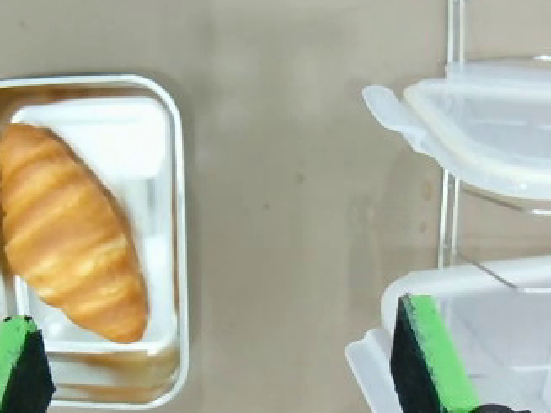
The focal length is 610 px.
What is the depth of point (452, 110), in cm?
25.9
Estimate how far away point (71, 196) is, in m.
0.337
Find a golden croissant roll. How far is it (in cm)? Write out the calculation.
Position in the image: (68, 238)
Edges: (23, 278), (112, 195)
Size in pixels = √((112 − 23)² + (278 − 195)²) = 122 px
Physical size ≈ 7.0 cm
Depth = focal length × physical size / size in pixels = 610 × 7.0 / 122 = 35.0 cm
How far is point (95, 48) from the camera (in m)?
0.358
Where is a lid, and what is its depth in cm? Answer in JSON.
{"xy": [533, 134], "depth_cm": 23.6}
